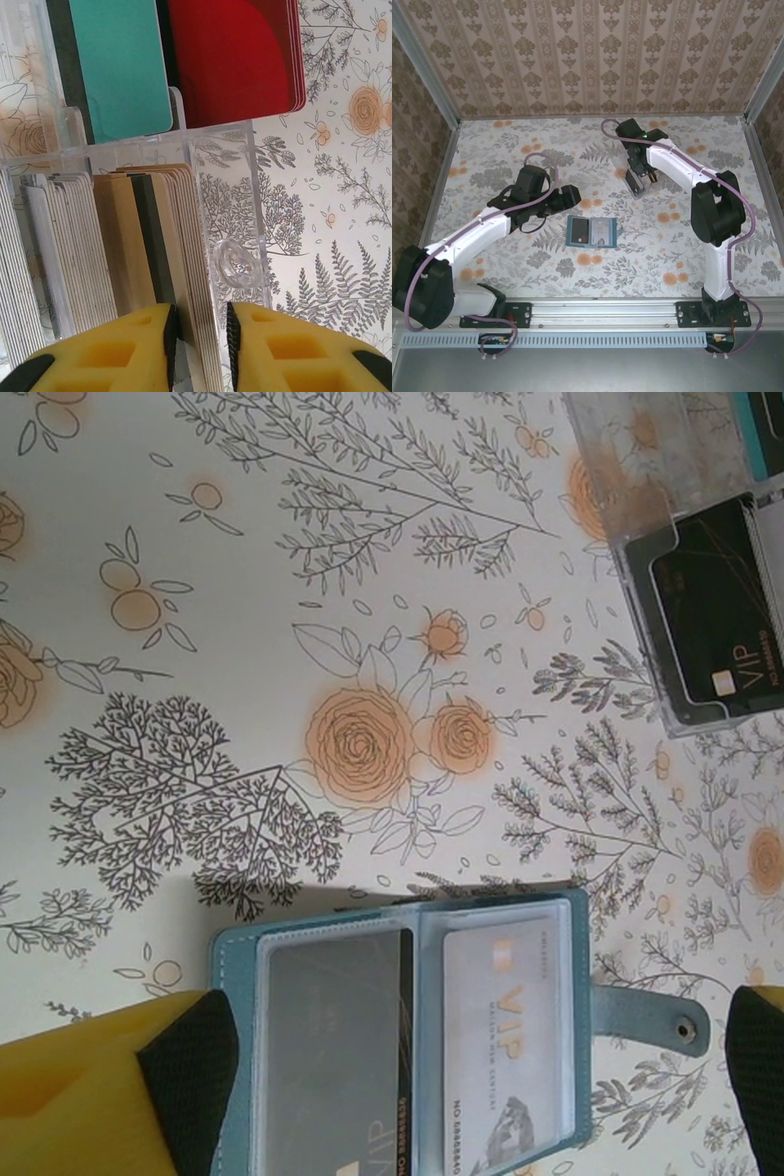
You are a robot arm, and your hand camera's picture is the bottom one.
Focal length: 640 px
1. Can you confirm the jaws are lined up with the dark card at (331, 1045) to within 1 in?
No
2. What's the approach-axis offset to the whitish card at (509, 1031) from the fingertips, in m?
0.101 m
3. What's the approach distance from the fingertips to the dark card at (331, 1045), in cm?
6.7 cm
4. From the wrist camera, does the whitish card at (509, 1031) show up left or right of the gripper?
Right
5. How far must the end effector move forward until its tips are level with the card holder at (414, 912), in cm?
10.9 cm
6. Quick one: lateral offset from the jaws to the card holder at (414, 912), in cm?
2.1 cm to the left
